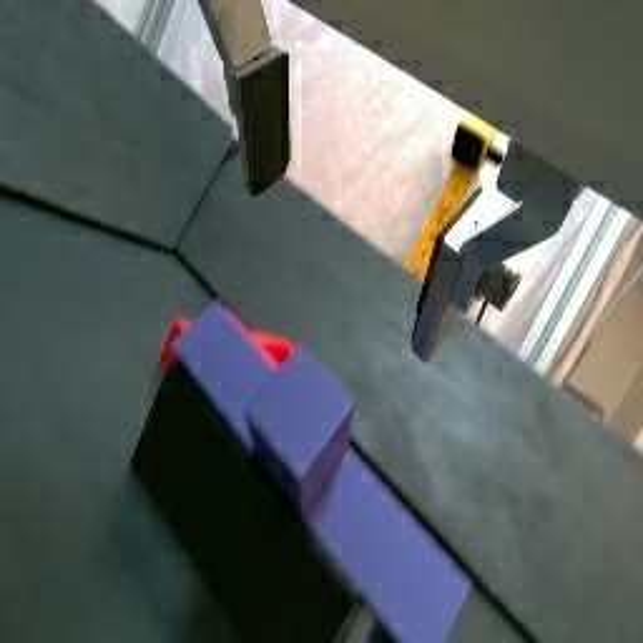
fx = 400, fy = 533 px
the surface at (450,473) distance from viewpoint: 14.9 inches
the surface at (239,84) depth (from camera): 5.3 inches
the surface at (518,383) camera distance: 17.0 inches
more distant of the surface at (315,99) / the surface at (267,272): the surface at (315,99)
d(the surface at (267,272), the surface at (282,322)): 2.6 inches
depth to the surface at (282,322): 18.5 inches
